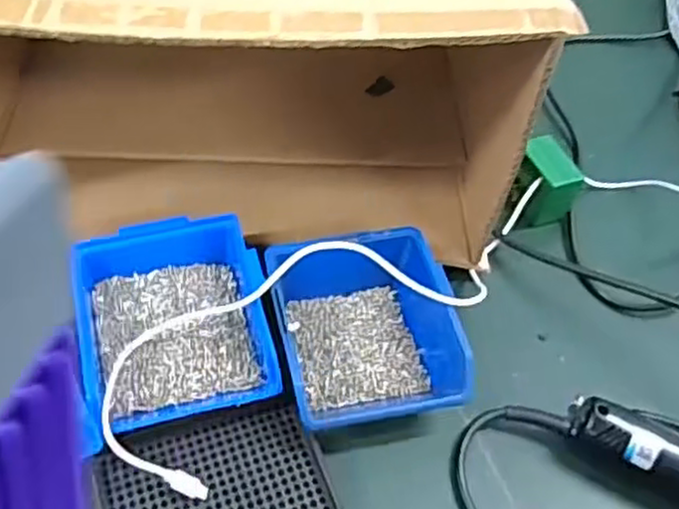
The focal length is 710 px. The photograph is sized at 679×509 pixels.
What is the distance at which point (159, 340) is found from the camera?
1.576 ft

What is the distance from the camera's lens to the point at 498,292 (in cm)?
54.8

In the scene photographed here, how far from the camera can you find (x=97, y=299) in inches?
19.03

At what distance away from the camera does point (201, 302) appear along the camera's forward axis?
0.494 metres

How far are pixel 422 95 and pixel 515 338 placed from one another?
26.0cm

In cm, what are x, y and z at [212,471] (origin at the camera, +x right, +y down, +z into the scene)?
(-8.0, 13.2, 43.7)

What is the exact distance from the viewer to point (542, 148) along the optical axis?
577 millimetres

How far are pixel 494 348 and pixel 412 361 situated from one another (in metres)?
0.066

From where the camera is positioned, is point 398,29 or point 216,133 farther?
point 216,133

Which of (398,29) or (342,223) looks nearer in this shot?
(398,29)

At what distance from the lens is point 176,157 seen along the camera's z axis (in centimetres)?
61.9

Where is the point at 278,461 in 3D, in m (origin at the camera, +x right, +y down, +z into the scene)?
(-0.040, 0.128, 0.448)

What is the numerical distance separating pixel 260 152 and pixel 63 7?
0.954ft

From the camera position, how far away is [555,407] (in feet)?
1.626

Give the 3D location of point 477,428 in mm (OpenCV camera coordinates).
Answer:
(87, 112, 480)

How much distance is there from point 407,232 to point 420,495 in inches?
6.71

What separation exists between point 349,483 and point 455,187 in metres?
0.269

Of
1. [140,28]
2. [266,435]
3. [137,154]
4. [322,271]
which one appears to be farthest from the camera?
[137,154]

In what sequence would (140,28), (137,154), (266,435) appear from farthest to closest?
1. (137,154)
2. (266,435)
3. (140,28)

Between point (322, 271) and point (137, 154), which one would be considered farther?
point (137, 154)

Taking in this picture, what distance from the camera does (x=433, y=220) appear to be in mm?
579

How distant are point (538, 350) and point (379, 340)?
0.115 m

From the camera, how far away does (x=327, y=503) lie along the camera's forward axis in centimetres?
43.5
